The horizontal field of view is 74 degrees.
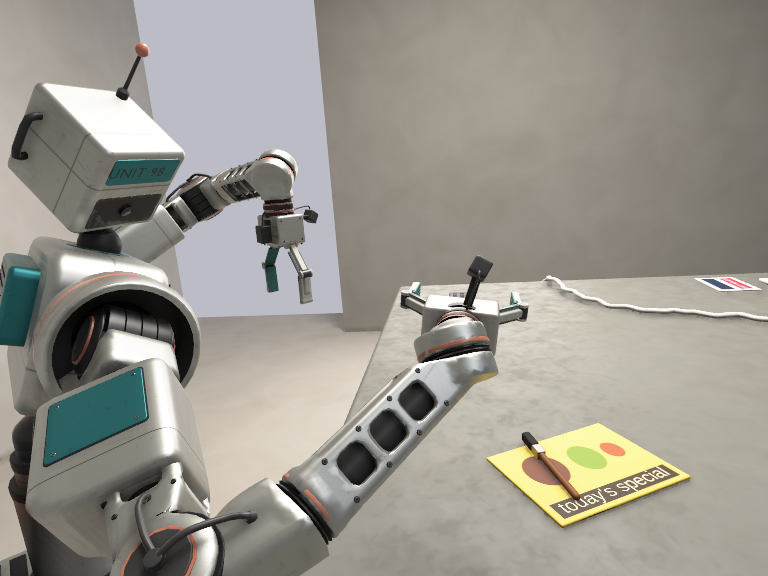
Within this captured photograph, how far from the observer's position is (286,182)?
1.023 m

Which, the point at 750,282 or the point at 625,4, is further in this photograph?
the point at 625,4

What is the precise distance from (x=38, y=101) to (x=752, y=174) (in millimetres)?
4014

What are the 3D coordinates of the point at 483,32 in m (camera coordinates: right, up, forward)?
(0.665, 1.708, 3.411)

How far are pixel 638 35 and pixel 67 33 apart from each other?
354.1 centimetres

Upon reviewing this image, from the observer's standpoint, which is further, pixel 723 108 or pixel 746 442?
pixel 723 108

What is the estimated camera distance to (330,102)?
3646 mm

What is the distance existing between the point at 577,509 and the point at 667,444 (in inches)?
11.01

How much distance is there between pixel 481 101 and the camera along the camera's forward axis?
11.537 feet

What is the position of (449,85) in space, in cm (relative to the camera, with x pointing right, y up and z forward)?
(45.2, 139.6, 351.8)

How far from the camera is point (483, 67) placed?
11.361ft

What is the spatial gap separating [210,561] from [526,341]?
48.07 inches

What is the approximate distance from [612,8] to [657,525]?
349.8 centimetres

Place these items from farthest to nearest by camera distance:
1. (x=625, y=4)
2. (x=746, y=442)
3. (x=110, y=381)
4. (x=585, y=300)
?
1. (x=625, y=4)
2. (x=585, y=300)
3. (x=746, y=442)
4. (x=110, y=381)

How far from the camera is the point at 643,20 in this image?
10.747 ft

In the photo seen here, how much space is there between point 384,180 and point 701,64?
7.194ft

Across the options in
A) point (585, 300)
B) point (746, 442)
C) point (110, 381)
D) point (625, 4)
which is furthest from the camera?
point (625, 4)

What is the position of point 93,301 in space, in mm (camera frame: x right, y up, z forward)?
(-406, -19, 714)

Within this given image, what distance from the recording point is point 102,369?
0.591m

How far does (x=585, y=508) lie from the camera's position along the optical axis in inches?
30.23

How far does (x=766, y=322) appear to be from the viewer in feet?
4.924

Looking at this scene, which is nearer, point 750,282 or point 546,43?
point 750,282

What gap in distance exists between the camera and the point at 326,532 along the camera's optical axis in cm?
44.1
